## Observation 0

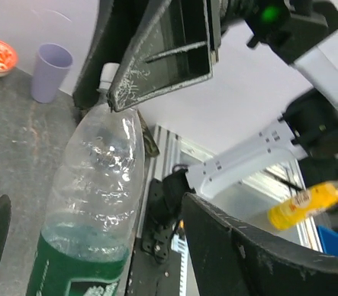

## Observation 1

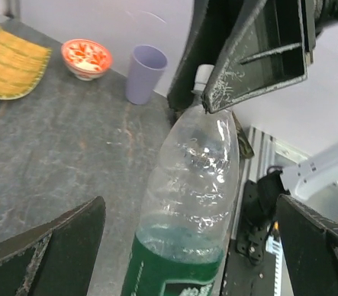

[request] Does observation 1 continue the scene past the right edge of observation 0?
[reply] no
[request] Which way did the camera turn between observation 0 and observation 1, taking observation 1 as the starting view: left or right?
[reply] right
